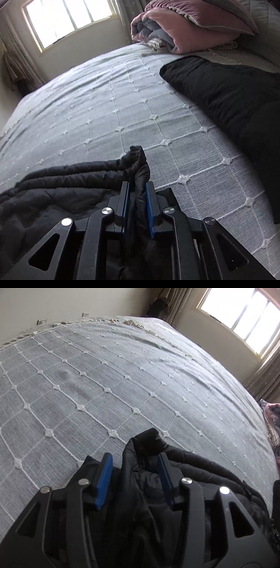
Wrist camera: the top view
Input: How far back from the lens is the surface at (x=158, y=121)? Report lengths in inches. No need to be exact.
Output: 10
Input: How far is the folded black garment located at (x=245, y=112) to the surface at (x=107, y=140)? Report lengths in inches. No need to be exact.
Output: 9
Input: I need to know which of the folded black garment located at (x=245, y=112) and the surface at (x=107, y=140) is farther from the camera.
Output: surface at (x=107, y=140)
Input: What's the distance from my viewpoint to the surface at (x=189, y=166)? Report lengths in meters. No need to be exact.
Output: 0.17
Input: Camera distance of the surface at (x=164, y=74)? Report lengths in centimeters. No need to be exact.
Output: 32
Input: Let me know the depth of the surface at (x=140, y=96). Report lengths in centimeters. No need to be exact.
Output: 33
